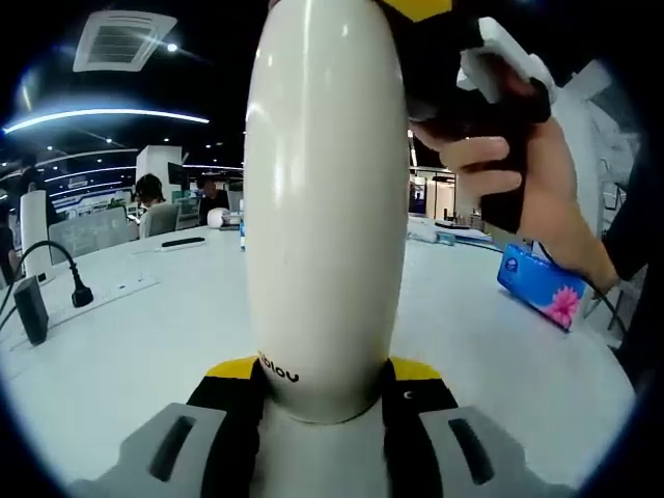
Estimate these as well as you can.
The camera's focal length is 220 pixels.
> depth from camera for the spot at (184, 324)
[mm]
Somewhere near 151 millimetres.
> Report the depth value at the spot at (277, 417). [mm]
Roughly 81 millimetres from the viewpoint.
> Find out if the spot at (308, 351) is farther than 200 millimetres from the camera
nope
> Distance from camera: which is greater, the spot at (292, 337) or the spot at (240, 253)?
the spot at (240, 253)
